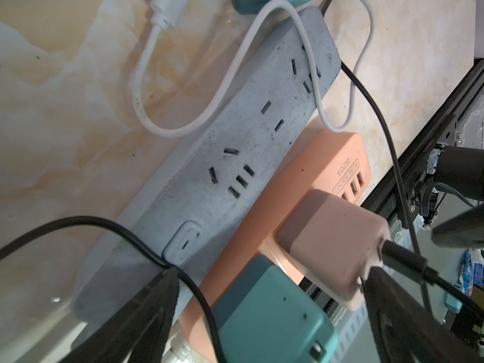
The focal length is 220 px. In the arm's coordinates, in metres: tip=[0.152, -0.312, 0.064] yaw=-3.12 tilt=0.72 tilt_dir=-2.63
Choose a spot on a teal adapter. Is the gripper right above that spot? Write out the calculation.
Teal adapter: pixel (271, 312)
Where the gripper would land: (234, 253)
Error right in the picture ~ -0.001 m
Error up in the picture ~ -0.009 m
Picture right, in the arm's axes = (cos(yaw), sin(yaw)) = (cos(-3.12), sin(-3.12)) = (-1.000, -0.022)
Picture up, in the arm's axes = (-sin(yaw), cos(yaw)) = (0.022, -1.000)
Move = error right * picture right + error up * picture up = -0.001 * (-1.000, -0.022) + (-0.009) * (0.022, -1.000) = (0.001, 0.009) m
Target = tip + move = (0.152, -0.312) + (0.001, 0.009) = (0.153, -0.303) m
Length of the move = sqrt(0.001**2 + 0.009**2) = 0.009 m
Lined up (within 0.02 m)? 0.009 < 0.02, so yes
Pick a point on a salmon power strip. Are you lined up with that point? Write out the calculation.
Salmon power strip: pixel (323, 164)
Where the gripper would land: (234, 253)
Error right in the picture ~ 0.068 m
Error up in the picture ~ 0.037 m
Picture right, in the arm's axes = (cos(yaw), sin(yaw)) = (cos(-3.12), sin(-3.12)) = (-1.000, -0.022)
Picture up, in the arm's axes = (-sin(yaw), cos(yaw)) = (0.022, -1.000)
Move = error right * picture right + error up * picture up = 0.068 * (-1.000, -0.022) + 0.037 * (0.022, -1.000) = (-0.067, -0.038) m
Target = tip + move = (0.152, -0.312) + (-0.067, -0.038) = (0.085, -0.350) m
Length of the move = sqrt((-0.067)**2 + (-0.038)**2) = 0.077 m
Lined up (within 0.02 m)? 0.077 >= 0.02, so no
